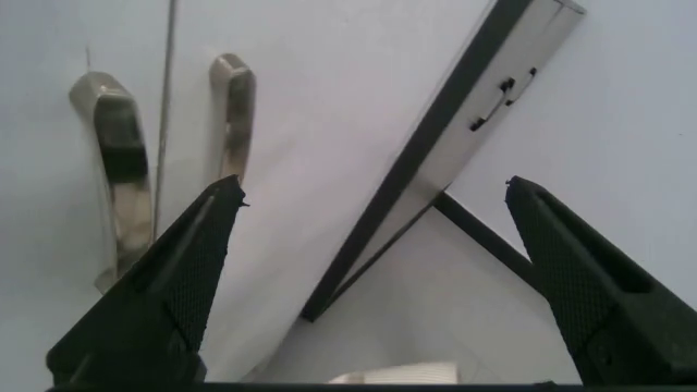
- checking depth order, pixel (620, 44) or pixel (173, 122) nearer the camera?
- Pixel (173, 122) is the nearer one.
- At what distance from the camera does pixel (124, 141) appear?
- I'd estimate 13 cm.
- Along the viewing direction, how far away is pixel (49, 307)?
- It's 14 cm away.
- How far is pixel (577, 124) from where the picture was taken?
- About 97 cm from the camera.
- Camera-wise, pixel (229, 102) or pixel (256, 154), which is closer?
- Pixel (229, 102) is in front.
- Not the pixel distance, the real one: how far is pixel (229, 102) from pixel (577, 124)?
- Close to 107 cm.
